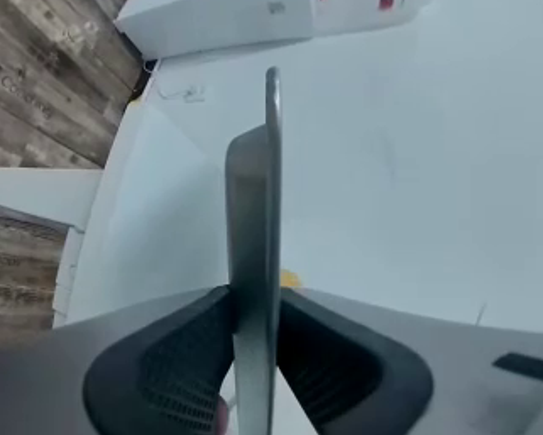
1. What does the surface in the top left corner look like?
Brownish-grey wood planks
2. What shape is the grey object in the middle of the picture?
It is long, narrow and blade-like.
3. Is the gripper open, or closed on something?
Closed on a grey object
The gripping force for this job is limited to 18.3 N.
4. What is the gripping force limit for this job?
The gripping force limit is 18.3 N.
5. What is the depth value of the point at (444, 285)? Give it in metres. Digits only.
0.615
6. Pick the farther one: the point at (181, 65) or the point at (389, 154).
point at (181, 65)
